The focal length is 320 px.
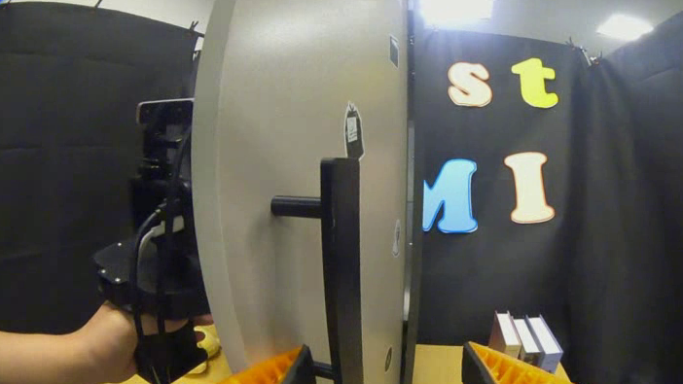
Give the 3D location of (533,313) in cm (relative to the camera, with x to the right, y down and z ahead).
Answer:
(64.0, 46.6, 83.1)

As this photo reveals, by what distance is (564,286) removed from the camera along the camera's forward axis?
2.707 ft

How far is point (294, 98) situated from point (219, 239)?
0.092 meters

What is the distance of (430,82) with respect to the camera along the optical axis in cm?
116.1

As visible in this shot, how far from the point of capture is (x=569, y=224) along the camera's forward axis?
871mm

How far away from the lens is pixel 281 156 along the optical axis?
0.496 feet

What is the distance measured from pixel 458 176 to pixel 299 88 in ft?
3.127

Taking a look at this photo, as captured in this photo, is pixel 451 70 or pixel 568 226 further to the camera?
pixel 451 70

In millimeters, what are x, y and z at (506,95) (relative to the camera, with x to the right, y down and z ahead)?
(644, -454, 1070)

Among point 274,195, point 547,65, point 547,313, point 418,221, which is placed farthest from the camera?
point 547,65

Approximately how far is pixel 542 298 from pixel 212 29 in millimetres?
1144

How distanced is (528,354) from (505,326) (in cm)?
10.8

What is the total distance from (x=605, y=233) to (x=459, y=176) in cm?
57.8

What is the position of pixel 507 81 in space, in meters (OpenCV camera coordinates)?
(0.668, -0.541, 1.088)

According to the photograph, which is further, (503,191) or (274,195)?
(503,191)

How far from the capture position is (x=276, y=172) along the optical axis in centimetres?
14.8

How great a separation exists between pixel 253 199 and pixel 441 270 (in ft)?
3.092

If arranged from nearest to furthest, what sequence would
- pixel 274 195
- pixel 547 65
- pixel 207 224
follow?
pixel 207 224, pixel 274 195, pixel 547 65

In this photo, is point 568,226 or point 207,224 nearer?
point 207,224

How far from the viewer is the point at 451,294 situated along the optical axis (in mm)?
924

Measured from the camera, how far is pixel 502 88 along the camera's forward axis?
1083 millimetres

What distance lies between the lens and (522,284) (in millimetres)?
866

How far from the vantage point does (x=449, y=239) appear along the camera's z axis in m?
0.970
